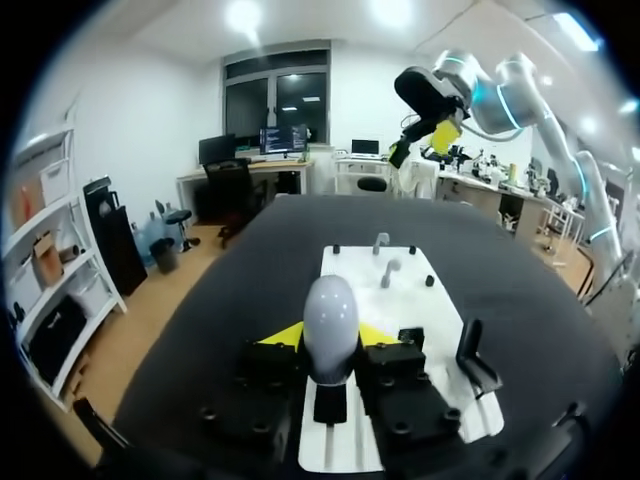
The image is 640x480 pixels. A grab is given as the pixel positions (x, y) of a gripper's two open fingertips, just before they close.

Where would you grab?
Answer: [[380, 268], [401, 292]]

